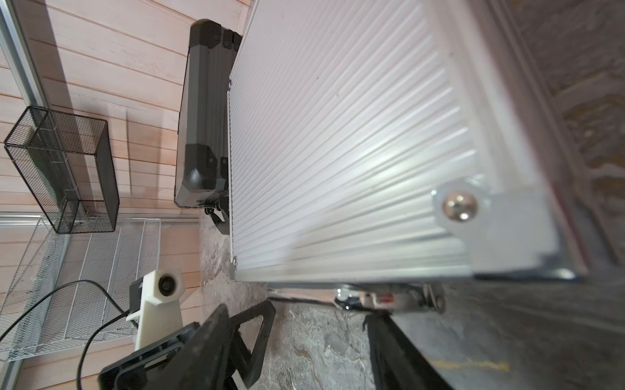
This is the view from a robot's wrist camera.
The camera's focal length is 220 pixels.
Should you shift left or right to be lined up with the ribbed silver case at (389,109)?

right

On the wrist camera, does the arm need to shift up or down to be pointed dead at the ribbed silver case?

up

